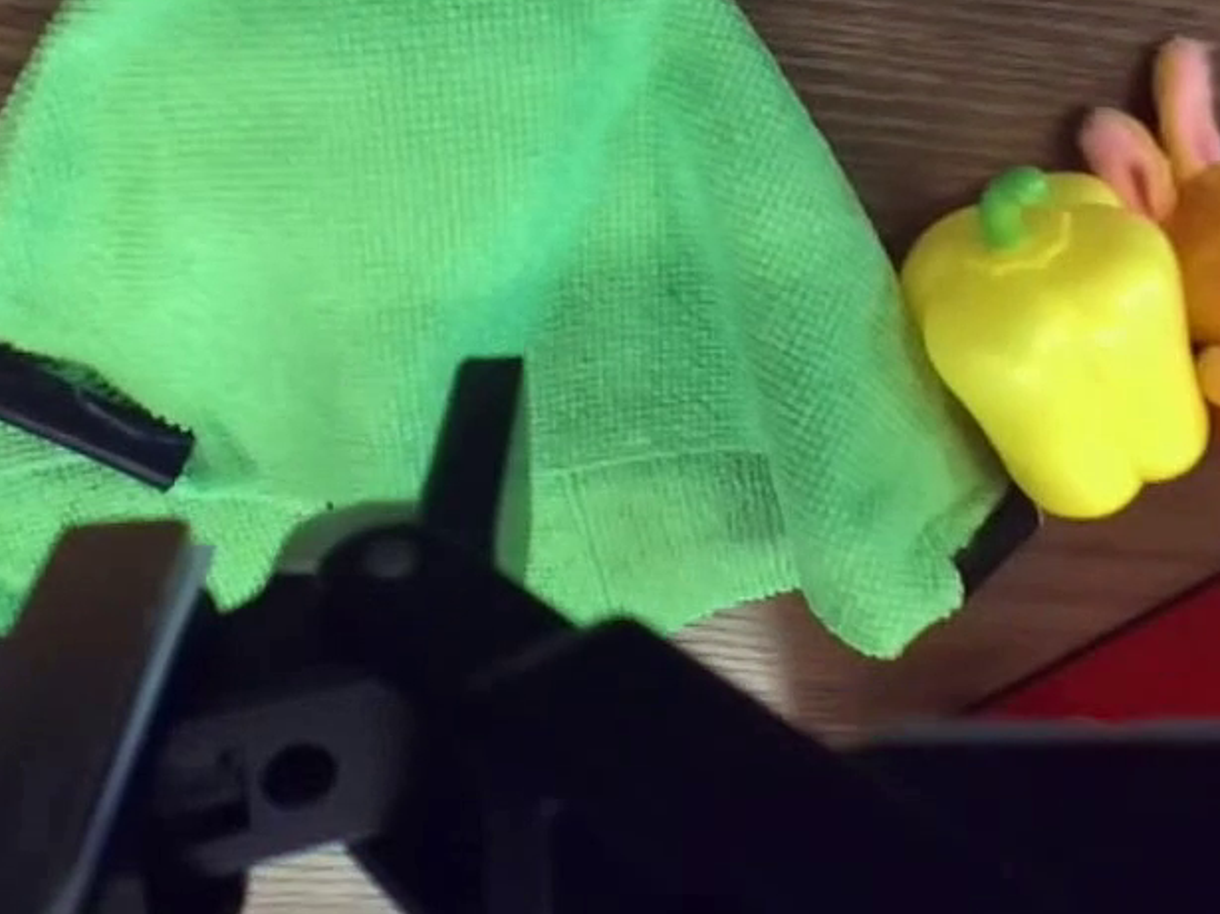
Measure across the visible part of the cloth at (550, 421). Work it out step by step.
Real span ≈ 17.8 cm
Endpoints: (0, 117), (921, 627)
Span in the image = √((921 − 0)² + (627 − 117)²) = 1053 px
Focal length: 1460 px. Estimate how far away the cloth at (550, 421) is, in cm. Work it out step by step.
Distance from the camera = focal length × real span ÷ span in the image = 1460 × 17.8 ÷ 1053 = 24.7 cm
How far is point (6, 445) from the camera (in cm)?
26.1
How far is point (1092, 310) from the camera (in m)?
0.237
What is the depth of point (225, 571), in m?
0.277
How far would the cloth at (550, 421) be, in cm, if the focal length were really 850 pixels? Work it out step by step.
Distance from the camera = focal length × real span ÷ span in the image = 850 × 17.8 ÷ 1053 = 14.4 cm
